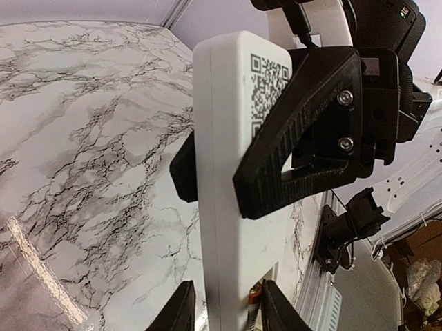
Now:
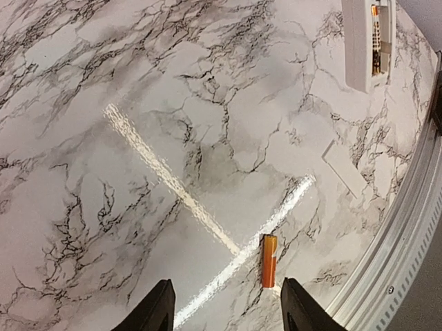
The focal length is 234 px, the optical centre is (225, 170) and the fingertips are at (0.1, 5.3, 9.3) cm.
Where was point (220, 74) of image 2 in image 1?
[96, 279]
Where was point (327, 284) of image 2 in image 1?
out of view
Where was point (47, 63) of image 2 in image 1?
out of view
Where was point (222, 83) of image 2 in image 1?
[98, 288]
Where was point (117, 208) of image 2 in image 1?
out of view
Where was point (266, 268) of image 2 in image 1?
out of view
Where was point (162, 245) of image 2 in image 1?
out of view
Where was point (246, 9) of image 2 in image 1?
[125, 199]
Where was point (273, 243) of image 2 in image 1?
out of view
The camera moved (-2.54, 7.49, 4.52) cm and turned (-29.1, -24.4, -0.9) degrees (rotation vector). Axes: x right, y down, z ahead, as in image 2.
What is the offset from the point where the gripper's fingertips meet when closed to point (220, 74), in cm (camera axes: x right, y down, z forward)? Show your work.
Same point in image 1: (96, 279)
Lens distortion: too large to triangulate
Estimated depth ≈ 19.3 cm
Right of the camera ≈ -0.4 cm
Down from the camera ≈ -8.4 cm
Offset = (right, down, depth) - fingertips = (-0.4, -8.4, 19.3) - (0.1, 5.3, 9.3) = (-0.5, -13.7, 10.0) cm
Between the fingers? no
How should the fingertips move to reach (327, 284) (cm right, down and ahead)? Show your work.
Same point in image 1: out of view, so can't triangulate
Estimated depth ≈ 19.1 cm
Right of the camera ≈ 9.8 cm
Down from the camera ≈ 11.0 cm
Offset = (right, down, depth) - fingertips = (9.8, 11.0, 19.1) - (0.1, 5.3, 9.3) = (9.7, 5.7, 9.8) cm
Between the fingers? no
